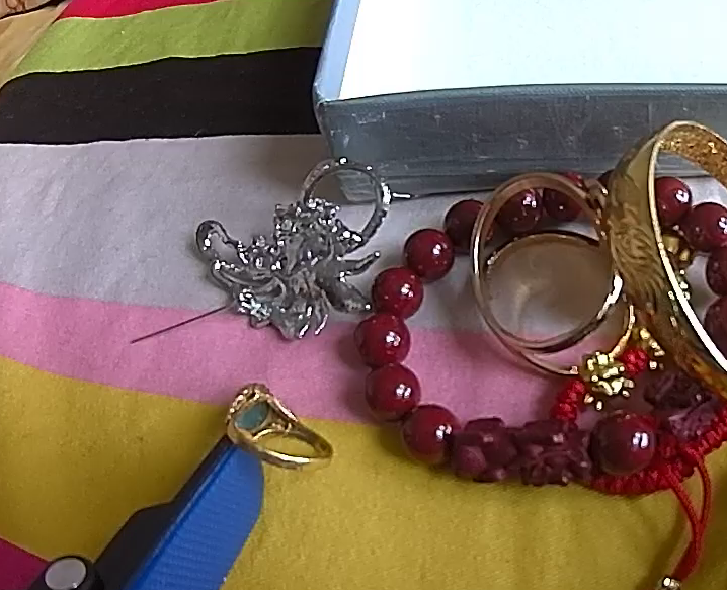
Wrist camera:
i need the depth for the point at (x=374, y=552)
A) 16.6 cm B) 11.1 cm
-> B)
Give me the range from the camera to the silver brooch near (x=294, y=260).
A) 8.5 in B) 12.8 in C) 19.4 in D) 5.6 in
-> D)
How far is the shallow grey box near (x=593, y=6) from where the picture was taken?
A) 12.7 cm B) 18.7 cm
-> B)
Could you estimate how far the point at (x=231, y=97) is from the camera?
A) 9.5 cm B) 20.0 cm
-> B)
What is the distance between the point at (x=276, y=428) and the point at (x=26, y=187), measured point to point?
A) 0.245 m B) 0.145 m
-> B)
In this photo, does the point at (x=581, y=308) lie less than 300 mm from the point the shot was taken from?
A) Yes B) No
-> A)
